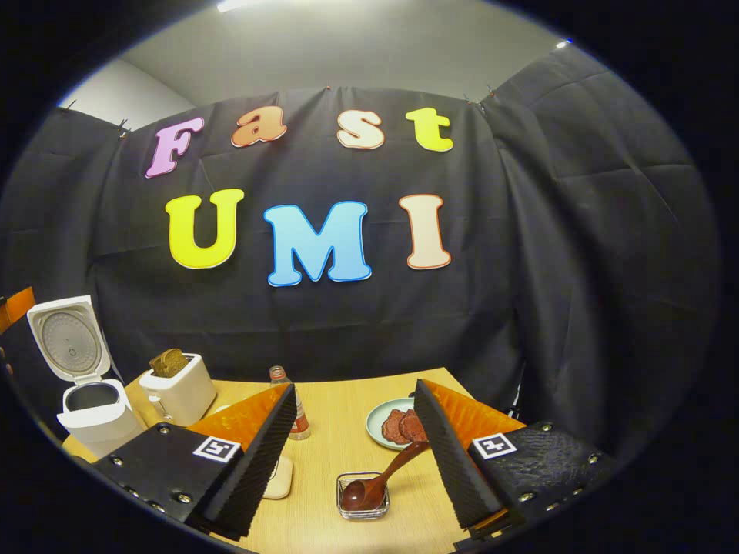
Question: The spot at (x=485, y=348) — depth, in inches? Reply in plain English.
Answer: The distance between the lens and the spot at (x=485, y=348) is 33.9 inches.

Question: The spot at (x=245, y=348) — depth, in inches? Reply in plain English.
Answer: The distance between the lens and the spot at (x=245, y=348) is 30.2 inches.

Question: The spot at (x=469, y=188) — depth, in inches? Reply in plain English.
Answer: The distance between the lens and the spot at (x=469, y=188) is 35.2 inches.

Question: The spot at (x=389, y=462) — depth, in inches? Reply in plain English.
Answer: The distance between the lens and the spot at (x=389, y=462) is 14.0 inches.

